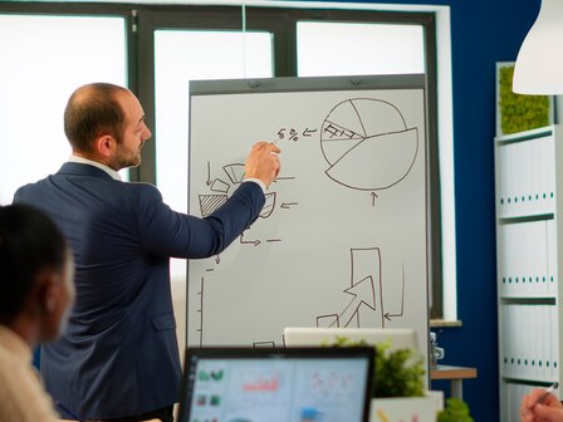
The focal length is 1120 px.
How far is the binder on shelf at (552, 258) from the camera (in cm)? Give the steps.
Edges: (551, 219), (553, 297)
Physical size: about 37.4 cm
Apparent size = sqrt((553 - 551)^2 + (297 - 219)^2) = 78 px
Depth = focal length * physical size / apparent size = 1120 * 37.4 / 78 = 537.0 cm
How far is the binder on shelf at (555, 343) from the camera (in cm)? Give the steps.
Edges: (553, 305), (555, 382)
Physical size: about 36.6 cm
Apparent size = sqrt((555 - 553)^2 + (382 - 305)^2) = 77 px
Depth = focal length * physical size / apparent size = 1120 * 36.6 / 77 = 532.4 cm
